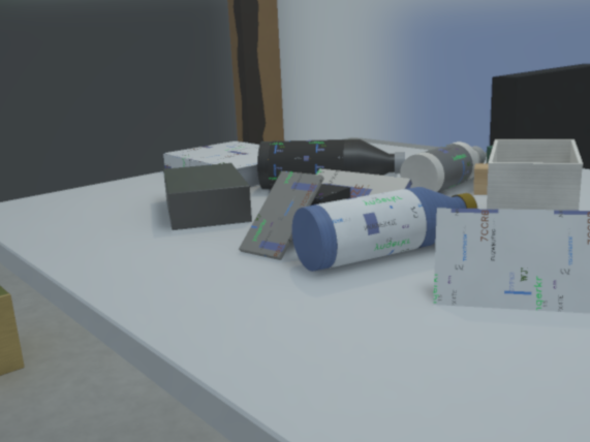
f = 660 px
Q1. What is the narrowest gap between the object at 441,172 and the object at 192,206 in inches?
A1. 8.1 in.

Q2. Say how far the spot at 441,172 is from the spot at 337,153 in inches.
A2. 5.5 in.

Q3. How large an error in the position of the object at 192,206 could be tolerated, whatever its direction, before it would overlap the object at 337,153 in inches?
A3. 1.3 in.

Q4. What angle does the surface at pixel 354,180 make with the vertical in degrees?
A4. 56 degrees.

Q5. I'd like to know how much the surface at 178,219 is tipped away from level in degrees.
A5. 90 degrees.

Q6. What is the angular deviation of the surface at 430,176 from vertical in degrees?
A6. 0 degrees.

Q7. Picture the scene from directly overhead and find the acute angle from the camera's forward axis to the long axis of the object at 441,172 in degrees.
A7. 43 degrees.

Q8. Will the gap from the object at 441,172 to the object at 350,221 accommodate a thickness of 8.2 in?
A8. No.

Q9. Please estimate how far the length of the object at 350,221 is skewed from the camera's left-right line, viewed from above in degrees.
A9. 27 degrees.

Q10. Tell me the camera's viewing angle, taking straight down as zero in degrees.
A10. 74 degrees.

